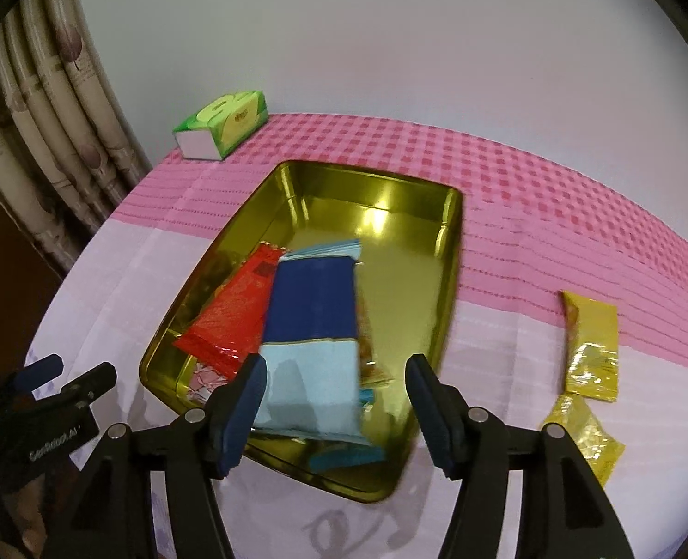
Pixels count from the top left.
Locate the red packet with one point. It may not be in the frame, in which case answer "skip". (230, 319)
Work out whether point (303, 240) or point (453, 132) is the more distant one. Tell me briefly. Point (453, 132), by depth.
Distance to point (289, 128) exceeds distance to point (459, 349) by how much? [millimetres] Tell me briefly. Estimated 205mm.
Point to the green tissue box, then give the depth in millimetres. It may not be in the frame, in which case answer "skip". (221, 123), 329mm
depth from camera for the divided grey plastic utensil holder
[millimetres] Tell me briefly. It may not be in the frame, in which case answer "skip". skip
